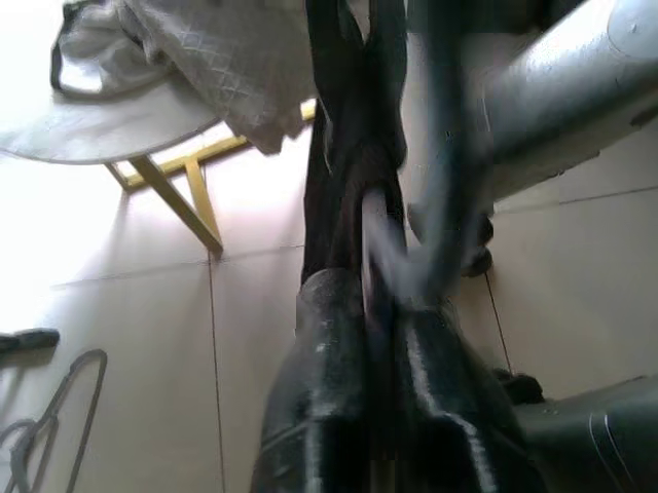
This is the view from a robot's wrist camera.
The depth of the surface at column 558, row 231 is 0.85 m.
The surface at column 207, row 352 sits 0.84 m from the camera.
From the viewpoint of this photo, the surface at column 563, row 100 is 0.26 m away.
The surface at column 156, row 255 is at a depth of 0.89 m.
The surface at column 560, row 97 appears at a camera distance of 0.26 m.
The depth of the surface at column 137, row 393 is 0.83 m.
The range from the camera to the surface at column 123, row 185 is 0.93 m.
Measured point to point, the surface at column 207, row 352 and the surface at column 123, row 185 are 0.42 m apart.
